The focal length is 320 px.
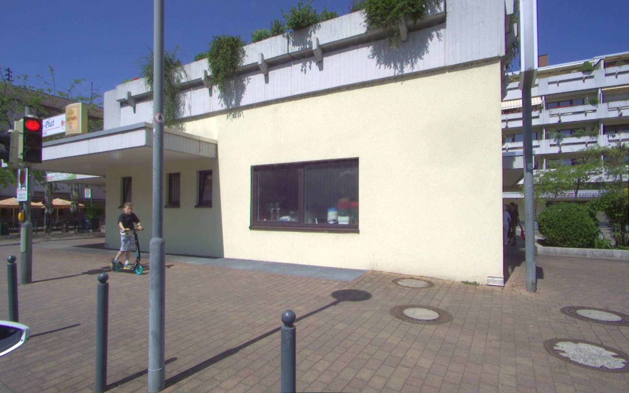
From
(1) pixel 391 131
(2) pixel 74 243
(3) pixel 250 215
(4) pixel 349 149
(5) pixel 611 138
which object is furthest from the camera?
(5) pixel 611 138

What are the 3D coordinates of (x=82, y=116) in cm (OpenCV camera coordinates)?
(-607, -215, 838)

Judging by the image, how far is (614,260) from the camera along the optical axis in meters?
9.21

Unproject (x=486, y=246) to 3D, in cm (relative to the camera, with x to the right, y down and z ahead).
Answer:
(306, 75, 573)

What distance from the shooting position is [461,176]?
19.5ft

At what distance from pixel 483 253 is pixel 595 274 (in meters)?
3.37

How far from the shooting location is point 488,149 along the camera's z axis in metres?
5.75

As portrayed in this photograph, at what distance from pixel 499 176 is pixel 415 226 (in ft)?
5.56

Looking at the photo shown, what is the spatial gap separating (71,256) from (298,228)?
674cm

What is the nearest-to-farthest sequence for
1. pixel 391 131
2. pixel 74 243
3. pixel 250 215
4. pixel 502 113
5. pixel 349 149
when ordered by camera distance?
pixel 502 113
pixel 391 131
pixel 349 149
pixel 250 215
pixel 74 243

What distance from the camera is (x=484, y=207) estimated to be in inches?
227

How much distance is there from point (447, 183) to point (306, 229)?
3136 mm

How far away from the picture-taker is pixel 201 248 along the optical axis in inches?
356

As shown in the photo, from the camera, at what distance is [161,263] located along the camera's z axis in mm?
7753

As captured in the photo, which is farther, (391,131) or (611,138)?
(611,138)

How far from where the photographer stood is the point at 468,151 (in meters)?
5.91

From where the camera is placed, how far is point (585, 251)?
381 inches

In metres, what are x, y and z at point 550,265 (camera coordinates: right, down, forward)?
(6.02, 1.54, 8.21)

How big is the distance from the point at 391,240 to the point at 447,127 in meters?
2.35

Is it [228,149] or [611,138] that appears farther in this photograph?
[611,138]

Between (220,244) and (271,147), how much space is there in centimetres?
293

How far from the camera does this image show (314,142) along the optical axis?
291 inches

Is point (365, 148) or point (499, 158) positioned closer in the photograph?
point (499, 158)
